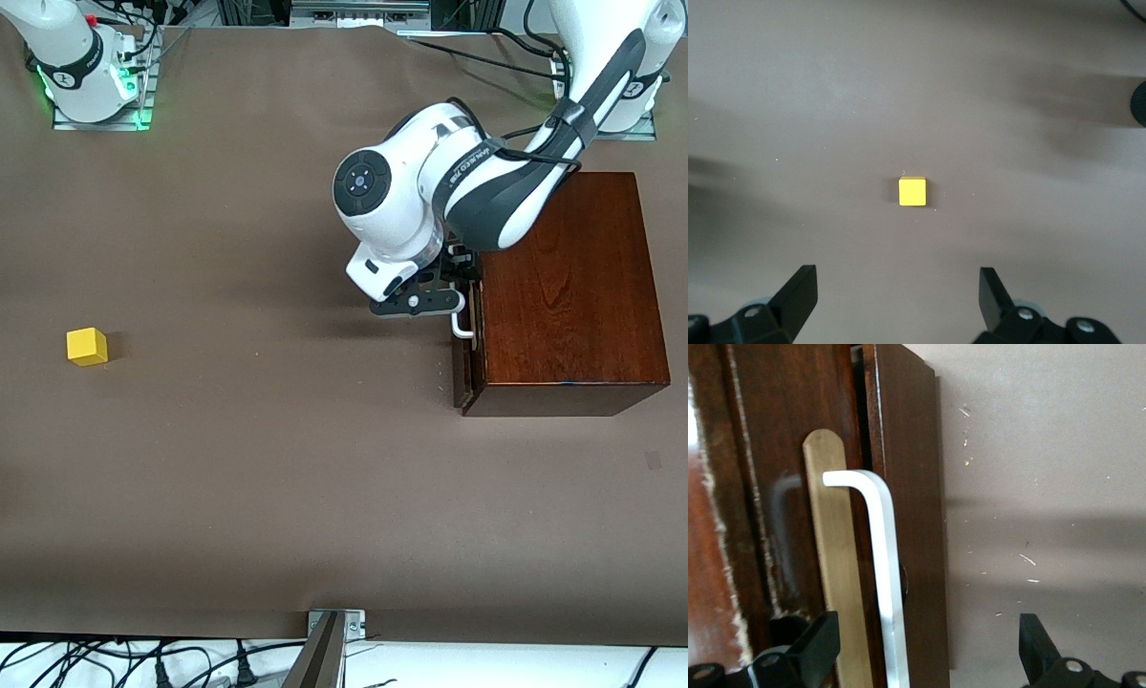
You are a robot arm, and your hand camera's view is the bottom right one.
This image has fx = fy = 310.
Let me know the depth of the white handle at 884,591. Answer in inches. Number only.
6.3
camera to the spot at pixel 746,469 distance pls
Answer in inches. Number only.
4.8
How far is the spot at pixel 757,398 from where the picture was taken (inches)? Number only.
5.0
